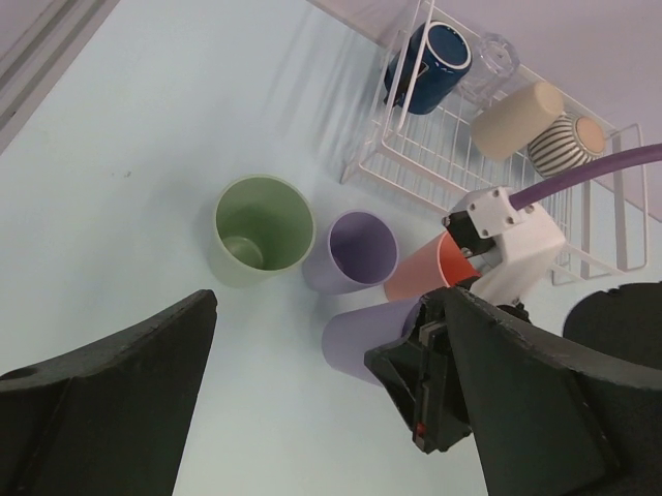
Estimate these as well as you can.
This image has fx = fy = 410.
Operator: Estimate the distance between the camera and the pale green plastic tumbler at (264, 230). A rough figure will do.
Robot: About 17 inches
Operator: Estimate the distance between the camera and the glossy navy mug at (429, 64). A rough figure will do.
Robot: About 19 inches
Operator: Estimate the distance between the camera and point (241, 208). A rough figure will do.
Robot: About 15 inches
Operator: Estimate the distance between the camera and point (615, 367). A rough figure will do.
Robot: About 3 inches
